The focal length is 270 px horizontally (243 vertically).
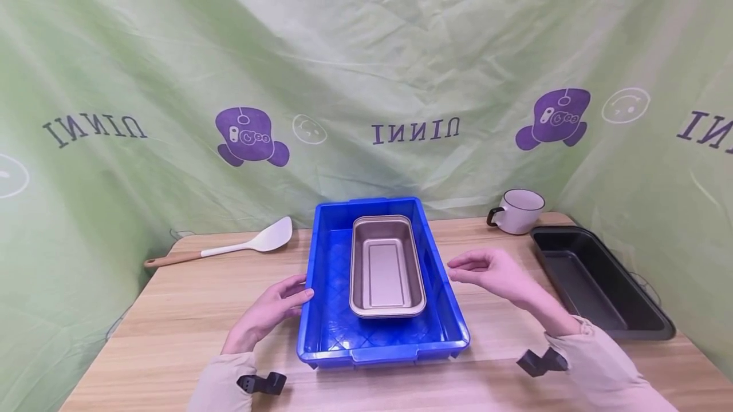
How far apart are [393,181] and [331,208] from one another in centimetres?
16.3

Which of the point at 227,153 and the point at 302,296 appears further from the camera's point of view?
the point at 227,153

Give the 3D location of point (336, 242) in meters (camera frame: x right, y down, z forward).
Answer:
(-0.075, 0.097, 0.643)

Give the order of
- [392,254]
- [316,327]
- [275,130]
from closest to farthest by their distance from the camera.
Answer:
[316,327]
[275,130]
[392,254]

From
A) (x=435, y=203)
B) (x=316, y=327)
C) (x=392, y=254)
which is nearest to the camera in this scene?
(x=316, y=327)

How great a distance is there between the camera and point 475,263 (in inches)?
15.94

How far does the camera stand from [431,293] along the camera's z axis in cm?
51.2

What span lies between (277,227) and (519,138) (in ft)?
1.960

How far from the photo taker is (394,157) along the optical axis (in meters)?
0.566

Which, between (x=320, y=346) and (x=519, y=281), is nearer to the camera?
(x=519, y=281)

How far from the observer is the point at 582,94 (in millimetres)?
510

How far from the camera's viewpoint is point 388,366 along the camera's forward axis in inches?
16.87

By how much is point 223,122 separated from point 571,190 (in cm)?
79.2

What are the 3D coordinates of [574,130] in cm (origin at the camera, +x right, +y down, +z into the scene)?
(42.8, -17.4, 54.9)

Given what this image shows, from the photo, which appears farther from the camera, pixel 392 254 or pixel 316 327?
pixel 392 254

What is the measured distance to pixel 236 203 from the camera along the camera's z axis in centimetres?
63.5

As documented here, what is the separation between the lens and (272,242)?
2.096ft

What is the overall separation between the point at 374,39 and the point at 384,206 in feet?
1.183

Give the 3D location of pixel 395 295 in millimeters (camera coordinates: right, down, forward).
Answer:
(55, 191, 513)

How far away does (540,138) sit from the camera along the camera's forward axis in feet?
1.848

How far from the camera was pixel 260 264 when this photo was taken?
23.93 inches

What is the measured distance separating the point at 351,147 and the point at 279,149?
14.9 centimetres

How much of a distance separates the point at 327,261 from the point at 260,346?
0.217 meters
